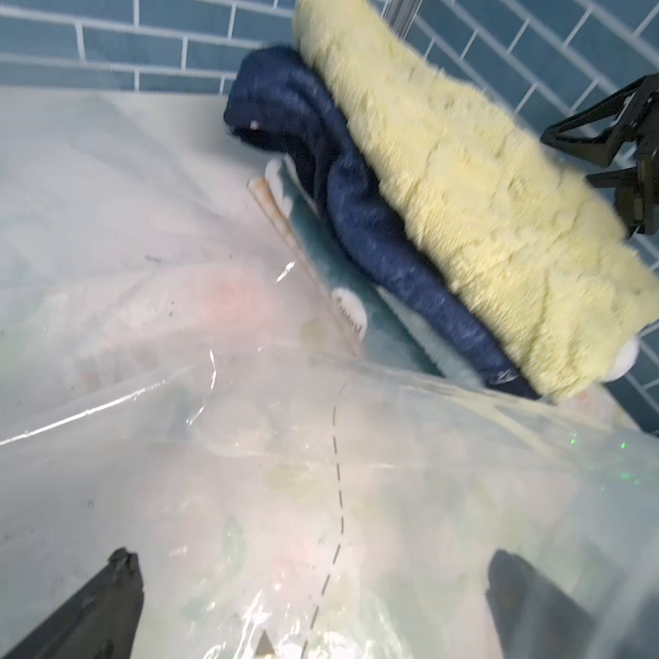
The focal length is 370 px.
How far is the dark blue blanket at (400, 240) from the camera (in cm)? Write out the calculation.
Actual span ≈ 30.3 cm
Edge pixels: (240, 66), (502, 351)
Span in the image = √((502 - 240)² + (351 - 66)²) = 387 px
Distance from the camera = focal length × actual span / span in the image = 370 × 30.3 / 387 = 29.0 cm
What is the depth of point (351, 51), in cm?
27.5
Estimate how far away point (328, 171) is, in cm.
28.8
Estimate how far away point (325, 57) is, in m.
0.279
